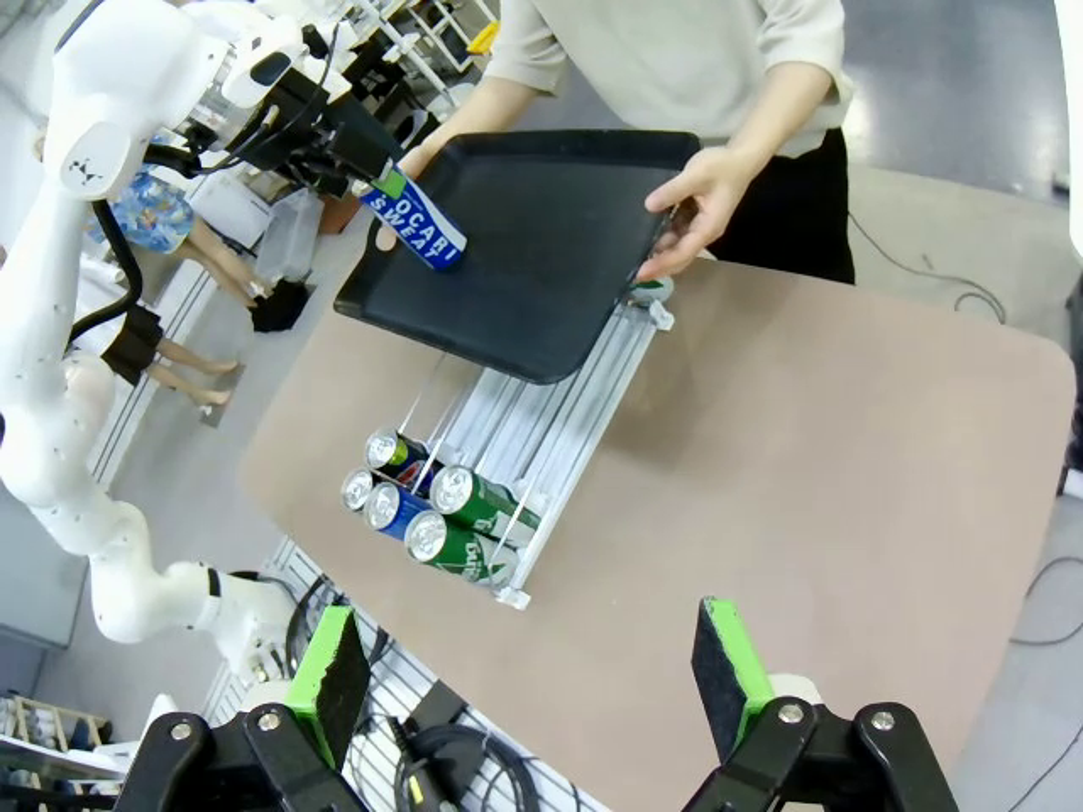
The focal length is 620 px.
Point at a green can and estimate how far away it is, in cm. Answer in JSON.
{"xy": [442, 545], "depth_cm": 56.8}
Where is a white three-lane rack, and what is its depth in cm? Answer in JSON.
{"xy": [528, 435], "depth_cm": 74.5}
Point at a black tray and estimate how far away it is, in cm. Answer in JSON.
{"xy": [554, 220], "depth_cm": 62.2}
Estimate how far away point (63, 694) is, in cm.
305.9
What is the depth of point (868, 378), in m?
0.558
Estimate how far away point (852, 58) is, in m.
1.892
